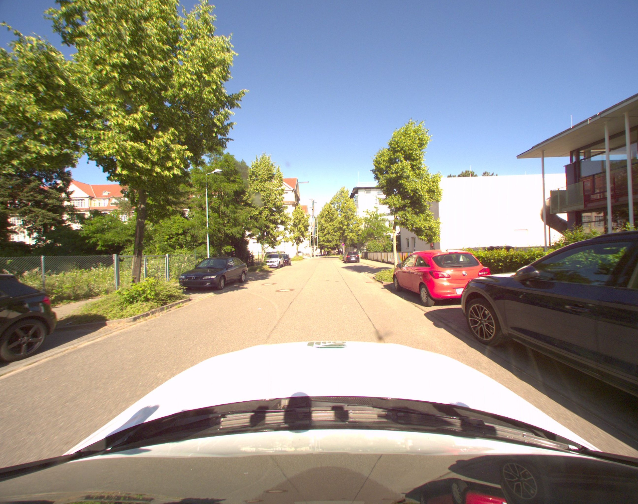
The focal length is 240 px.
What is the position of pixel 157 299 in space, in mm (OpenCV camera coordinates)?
(-4801, 1389, 6922)

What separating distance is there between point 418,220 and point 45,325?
12263mm

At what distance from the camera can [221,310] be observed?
21.8ft

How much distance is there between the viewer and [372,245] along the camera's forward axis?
36.3m

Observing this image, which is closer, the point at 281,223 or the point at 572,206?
the point at 572,206

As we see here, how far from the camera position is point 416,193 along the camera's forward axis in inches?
441

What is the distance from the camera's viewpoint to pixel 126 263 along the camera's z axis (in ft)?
52.0

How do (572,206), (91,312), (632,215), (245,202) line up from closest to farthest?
(91,312) → (632,215) → (572,206) → (245,202)

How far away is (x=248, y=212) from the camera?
59.3ft

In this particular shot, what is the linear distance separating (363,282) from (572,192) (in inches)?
490

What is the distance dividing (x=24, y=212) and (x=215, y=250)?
2054 centimetres

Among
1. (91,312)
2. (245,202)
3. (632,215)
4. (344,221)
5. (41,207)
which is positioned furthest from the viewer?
(344,221)

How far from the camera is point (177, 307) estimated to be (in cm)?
726

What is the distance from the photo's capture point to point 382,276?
1175 cm

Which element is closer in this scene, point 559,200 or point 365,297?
point 365,297

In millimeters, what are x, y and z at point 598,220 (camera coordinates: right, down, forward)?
(14665, -1595, 12733)

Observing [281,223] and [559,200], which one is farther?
[281,223]

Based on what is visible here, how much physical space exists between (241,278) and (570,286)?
1261 cm

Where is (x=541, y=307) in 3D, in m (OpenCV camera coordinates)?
(2.52, 0.65, 2.76)

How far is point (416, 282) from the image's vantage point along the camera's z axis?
22.7ft

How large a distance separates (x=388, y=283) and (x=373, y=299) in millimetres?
3628

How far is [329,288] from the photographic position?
9.88 m

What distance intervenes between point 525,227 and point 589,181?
1333 cm
